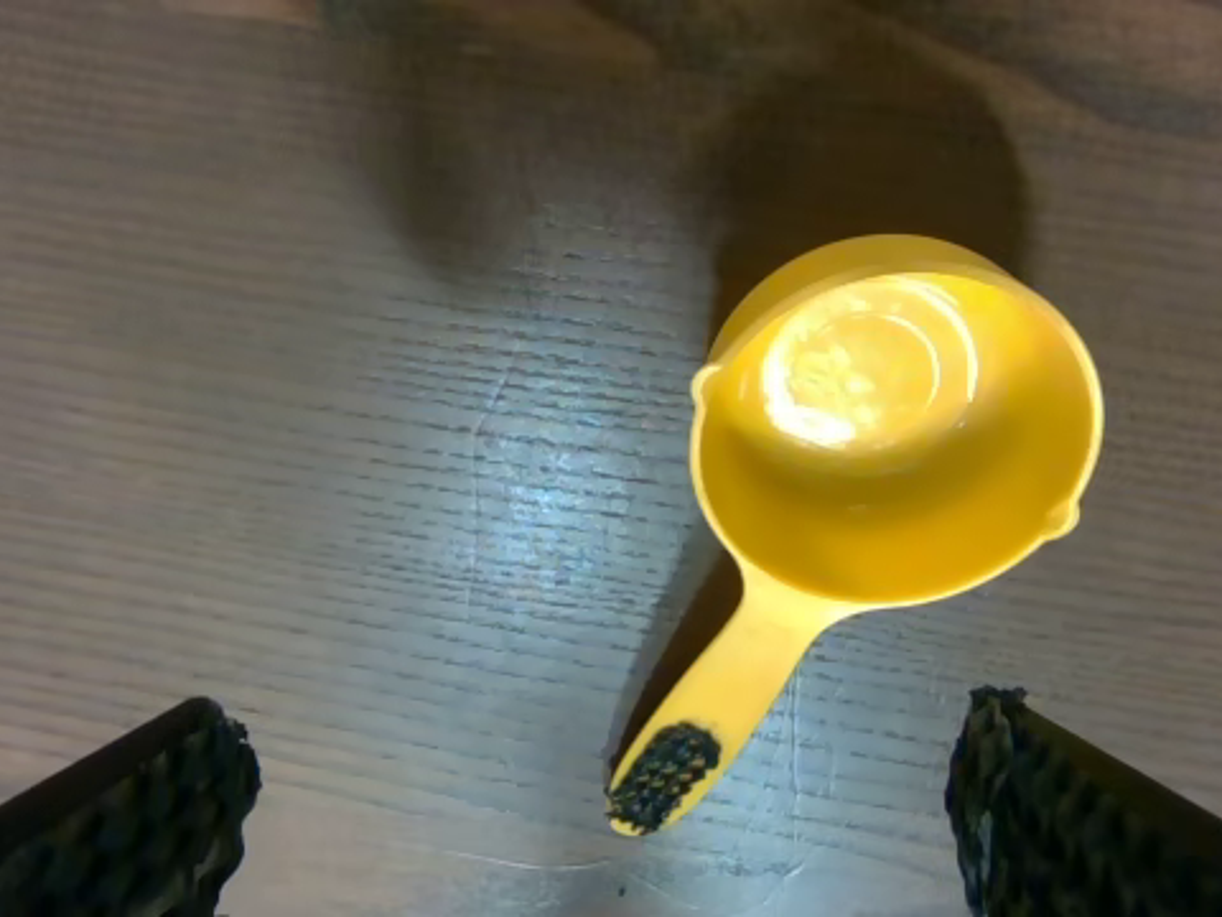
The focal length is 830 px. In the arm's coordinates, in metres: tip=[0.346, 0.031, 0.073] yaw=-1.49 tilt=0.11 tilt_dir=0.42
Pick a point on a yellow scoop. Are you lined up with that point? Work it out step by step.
Yellow scoop: pixel (897, 429)
Going straight down, the gripper lands at: (618, 484)
Offset right in the picture ≈ 0.054 m
Offset up in the picture ≈ 0.016 m
Picture right, in the arm's axes = (cos(yaw), sin(yaw)) = (cos(-1.49), sin(-1.49)) = (0.081, -0.997)
Picture up, in the arm's axes = (-sin(yaw), cos(yaw)) = (0.997, 0.081)
Move = offset right × picture right + offset up × picture up = 0.054 × (0.081, -0.997) + 0.016 × (0.997, 0.081) = (0.020, -0.053) m
New position = tip + move = (0.346, 0.031) + (0.020, -0.053) = (0.366, -0.022) m
Distance to move = √(0.020² + (-0.053)²) = 0.057 m
Lined up (within 0.02 m)? 0.057 ≥ 0.02, so no
